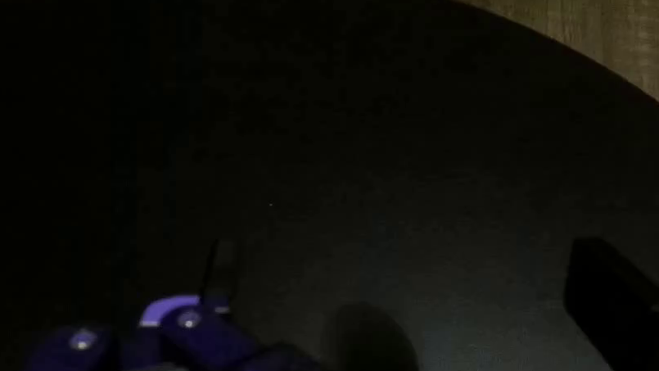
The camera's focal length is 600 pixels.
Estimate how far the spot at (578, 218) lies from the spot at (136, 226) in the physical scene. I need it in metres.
0.308 metres
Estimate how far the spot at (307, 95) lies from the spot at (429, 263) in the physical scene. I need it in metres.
0.147 metres
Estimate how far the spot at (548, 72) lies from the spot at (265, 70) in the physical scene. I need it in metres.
0.184 metres
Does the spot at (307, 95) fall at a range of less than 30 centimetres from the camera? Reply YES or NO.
NO
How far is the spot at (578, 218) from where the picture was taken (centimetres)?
42.7 centimetres
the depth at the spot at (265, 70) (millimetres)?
393 millimetres
